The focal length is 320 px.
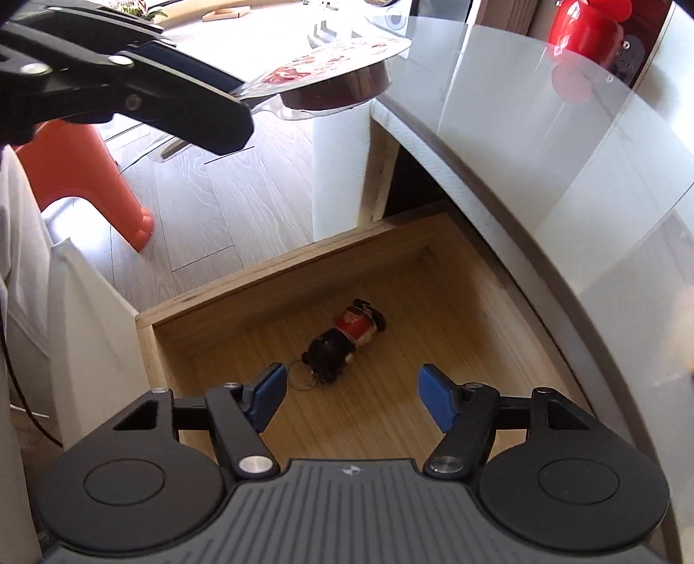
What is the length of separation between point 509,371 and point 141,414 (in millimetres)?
241

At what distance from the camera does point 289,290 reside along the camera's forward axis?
0.222 m

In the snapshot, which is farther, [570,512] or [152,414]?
[152,414]

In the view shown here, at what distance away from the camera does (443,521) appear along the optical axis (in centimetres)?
4.1

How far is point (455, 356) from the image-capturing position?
0.816 ft

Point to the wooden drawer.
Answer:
[282,278]

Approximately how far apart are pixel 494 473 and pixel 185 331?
0.664ft

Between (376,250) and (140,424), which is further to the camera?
(376,250)

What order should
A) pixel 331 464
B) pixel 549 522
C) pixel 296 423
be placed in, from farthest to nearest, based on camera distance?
pixel 296 423 → pixel 331 464 → pixel 549 522

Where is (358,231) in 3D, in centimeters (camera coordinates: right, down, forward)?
(0.5, -4.2, 21.9)

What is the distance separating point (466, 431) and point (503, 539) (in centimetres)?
3.3

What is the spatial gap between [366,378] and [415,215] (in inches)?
4.96

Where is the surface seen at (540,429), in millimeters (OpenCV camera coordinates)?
(45, 33, 63)

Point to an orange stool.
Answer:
(87, 174)

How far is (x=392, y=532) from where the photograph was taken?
4.0cm

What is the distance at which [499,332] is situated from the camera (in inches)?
9.04

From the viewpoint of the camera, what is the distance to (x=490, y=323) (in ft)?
0.774

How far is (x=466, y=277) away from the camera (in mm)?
243

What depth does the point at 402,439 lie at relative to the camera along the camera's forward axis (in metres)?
0.218

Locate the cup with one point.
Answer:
[330,83]
